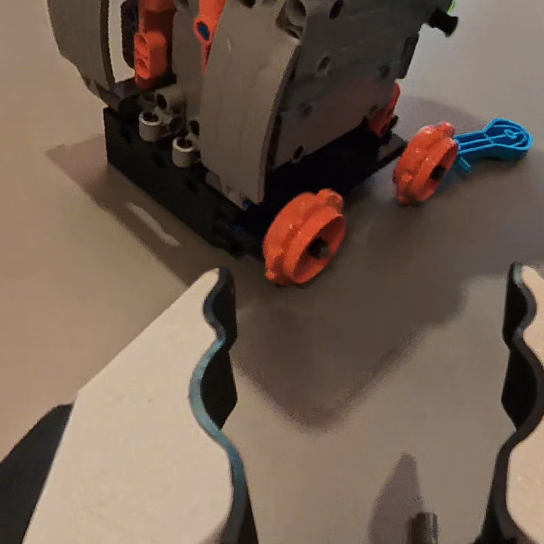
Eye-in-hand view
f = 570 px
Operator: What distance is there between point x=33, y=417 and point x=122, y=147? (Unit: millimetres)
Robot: 101 millimetres
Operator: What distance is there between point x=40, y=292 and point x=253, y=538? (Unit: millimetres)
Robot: 143 millimetres
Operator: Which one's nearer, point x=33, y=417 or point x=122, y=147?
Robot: point x=33, y=417
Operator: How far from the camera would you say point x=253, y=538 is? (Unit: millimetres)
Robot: 77 millimetres
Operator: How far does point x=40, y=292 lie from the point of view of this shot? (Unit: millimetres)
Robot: 200 millimetres
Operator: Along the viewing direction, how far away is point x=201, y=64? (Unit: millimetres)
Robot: 188 millimetres
